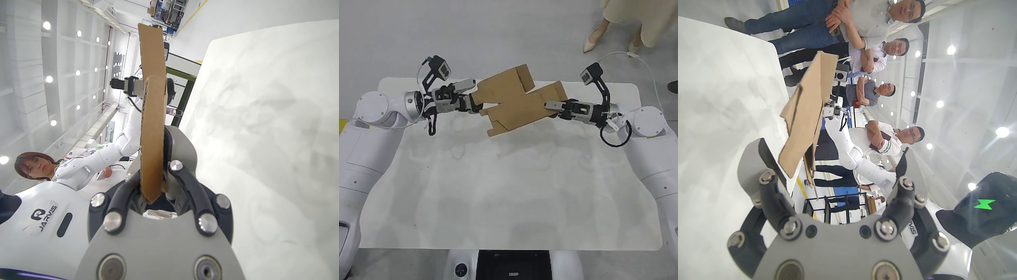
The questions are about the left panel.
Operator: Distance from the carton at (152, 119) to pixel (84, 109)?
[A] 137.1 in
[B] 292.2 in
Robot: [B] 292.2 in
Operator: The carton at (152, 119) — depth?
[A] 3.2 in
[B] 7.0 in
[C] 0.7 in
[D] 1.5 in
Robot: [A] 3.2 in
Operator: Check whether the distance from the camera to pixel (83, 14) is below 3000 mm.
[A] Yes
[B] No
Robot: [B] No
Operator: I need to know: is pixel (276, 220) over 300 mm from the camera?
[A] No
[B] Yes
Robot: [A] No
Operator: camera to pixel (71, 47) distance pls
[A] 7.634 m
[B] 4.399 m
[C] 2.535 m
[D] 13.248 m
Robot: [B] 4.399 m
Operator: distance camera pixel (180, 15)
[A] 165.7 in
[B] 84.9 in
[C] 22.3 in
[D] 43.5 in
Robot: [A] 165.7 in
